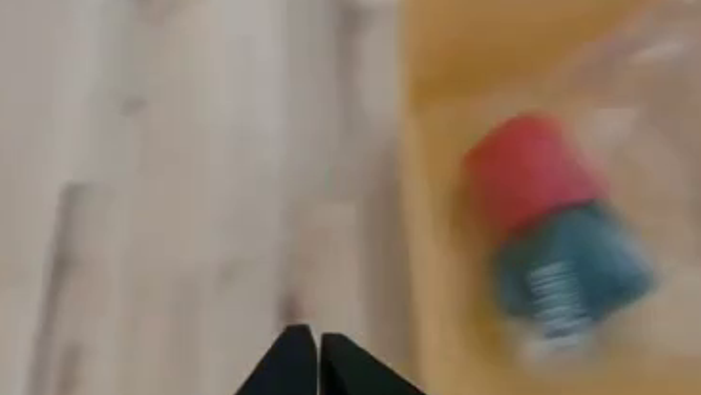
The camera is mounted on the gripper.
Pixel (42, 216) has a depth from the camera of 0.339 m.
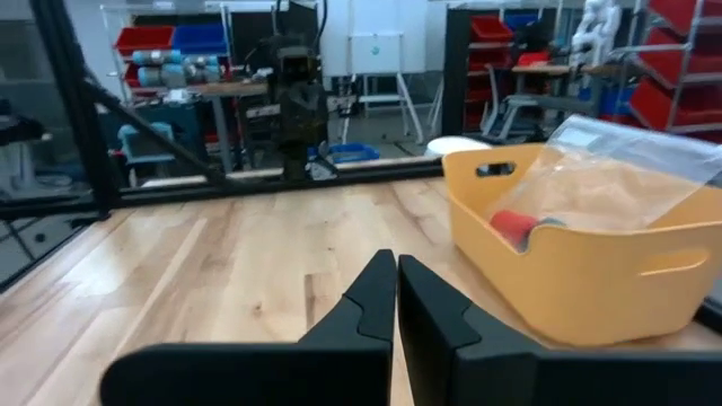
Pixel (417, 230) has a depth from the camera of 0.540 m.
